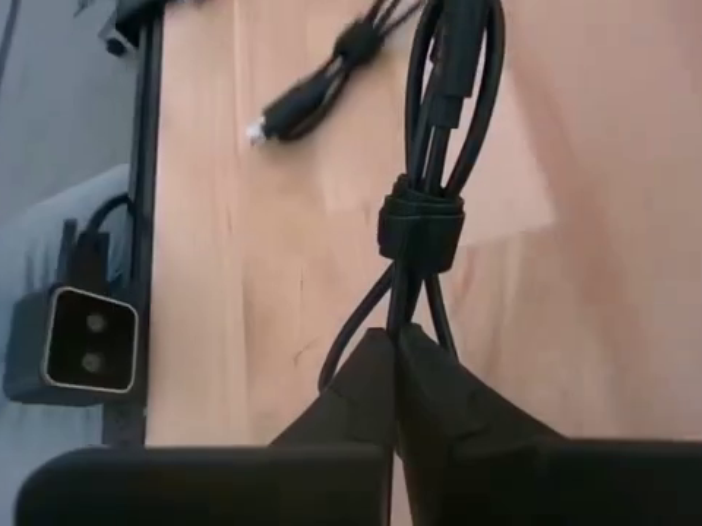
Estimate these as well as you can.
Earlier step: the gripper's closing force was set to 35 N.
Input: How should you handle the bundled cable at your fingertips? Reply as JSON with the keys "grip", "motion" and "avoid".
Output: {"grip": "gentle but firm", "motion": "lift slowly and keep the loops together", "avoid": "pulling on a single loop or bending the cable sharply"}
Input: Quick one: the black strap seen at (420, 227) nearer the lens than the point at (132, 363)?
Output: yes
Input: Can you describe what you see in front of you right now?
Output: My gripper is at a bundled cable that is wrapped with a strap, above a wooden surface. Another bundled cable lies farther back on the surface. At the left, beyond the surface's edge, there is a boxy device with two round spots on its front.
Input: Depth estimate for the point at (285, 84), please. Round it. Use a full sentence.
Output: The distance from the camera to the point at (285, 84) comes out to 10 inches.
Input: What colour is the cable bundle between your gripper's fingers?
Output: Black
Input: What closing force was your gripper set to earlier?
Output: 35 N
